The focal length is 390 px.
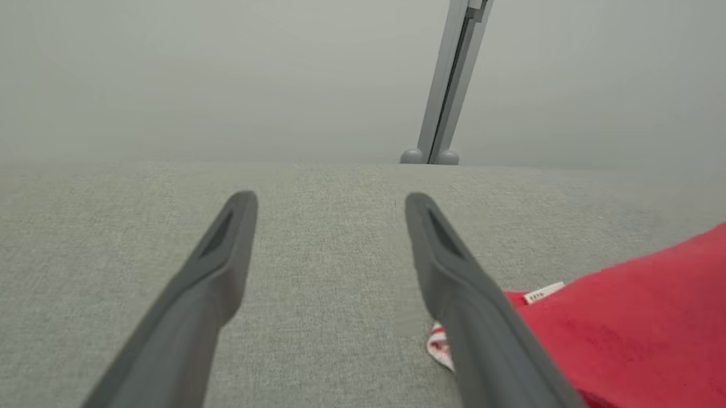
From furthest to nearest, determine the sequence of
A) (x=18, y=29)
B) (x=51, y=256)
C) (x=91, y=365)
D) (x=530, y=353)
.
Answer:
(x=18, y=29) > (x=51, y=256) > (x=91, y=365) > (x=530, y=353)

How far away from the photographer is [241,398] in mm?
182

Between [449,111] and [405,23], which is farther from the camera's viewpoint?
[449,111]

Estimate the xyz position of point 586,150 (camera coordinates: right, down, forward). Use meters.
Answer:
(0.448, -0.110, 0.792)

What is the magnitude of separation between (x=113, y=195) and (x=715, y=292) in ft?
1.347

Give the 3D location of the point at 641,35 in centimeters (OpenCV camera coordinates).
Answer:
(48.7, -29.5, 66.9)

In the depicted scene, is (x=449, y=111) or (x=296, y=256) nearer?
(x=296, y=256)

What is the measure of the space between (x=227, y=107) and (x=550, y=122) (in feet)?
1.950

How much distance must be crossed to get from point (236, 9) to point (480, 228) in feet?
1.577

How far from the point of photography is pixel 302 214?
311mm

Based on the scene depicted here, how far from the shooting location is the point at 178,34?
56.0 centimetres

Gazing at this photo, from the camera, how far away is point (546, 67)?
2.233 ft

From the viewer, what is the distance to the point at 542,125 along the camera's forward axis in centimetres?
74.8

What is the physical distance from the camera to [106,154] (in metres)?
0.649

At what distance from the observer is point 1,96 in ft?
1.873

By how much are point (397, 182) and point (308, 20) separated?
349mm

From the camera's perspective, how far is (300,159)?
0.709m
